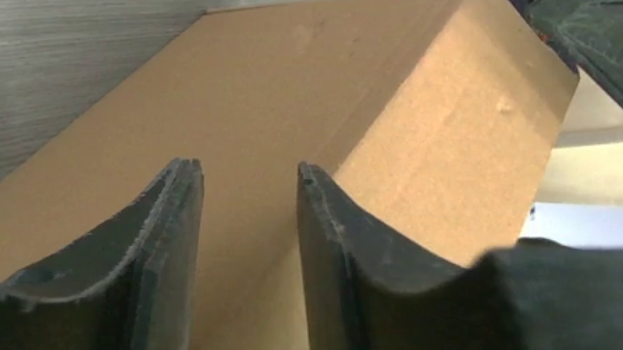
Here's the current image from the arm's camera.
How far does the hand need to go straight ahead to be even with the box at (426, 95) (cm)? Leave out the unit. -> 3.7
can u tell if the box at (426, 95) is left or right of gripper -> right
